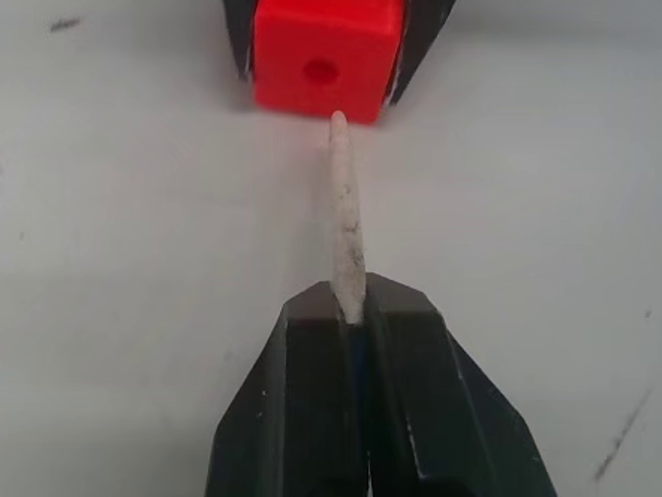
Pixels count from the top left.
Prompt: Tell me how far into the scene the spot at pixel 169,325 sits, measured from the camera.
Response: 11.8 cm.

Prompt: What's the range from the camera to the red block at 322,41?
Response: That's 12.1 cm.

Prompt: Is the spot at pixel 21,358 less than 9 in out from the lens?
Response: Yes

